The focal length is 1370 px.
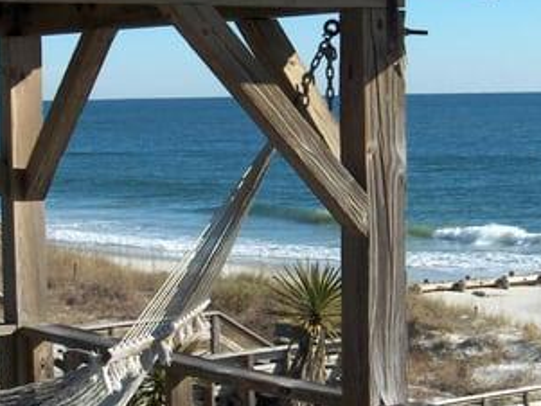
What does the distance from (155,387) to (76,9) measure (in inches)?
177

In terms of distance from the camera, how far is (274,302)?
17896 millimetres

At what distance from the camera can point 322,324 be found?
943cm

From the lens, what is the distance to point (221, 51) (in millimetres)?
3345

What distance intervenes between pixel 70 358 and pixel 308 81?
6.24 meters

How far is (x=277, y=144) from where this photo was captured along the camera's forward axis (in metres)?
3.49

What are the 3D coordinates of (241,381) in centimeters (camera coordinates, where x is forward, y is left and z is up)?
(404, 8, -52)

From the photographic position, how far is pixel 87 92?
4.50m

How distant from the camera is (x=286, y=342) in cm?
1233

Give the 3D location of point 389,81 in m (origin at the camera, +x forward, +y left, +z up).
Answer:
(3.63, -0.31, 0.32)

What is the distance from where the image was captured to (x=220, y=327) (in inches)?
482

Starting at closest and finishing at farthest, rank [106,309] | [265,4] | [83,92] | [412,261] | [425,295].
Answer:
1. [265,4]
2. [83,92]
3. [106,309]
4. [425,295]
5. [412,261]

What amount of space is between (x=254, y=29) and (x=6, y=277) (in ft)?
6.08

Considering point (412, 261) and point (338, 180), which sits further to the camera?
point (412, 261)

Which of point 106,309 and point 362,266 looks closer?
point 362,266

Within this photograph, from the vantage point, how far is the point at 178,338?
3.89 meters

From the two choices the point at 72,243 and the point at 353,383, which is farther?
the point at 72,243

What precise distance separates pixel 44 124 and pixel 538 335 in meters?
14.7

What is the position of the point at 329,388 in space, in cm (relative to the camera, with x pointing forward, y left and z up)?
(386, -17, -52)

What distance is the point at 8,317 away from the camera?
5049 mm

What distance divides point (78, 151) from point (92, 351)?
67.2m

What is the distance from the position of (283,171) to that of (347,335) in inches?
1929

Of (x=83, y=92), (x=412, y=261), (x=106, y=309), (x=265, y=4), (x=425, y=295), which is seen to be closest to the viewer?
(x=265, y=4)
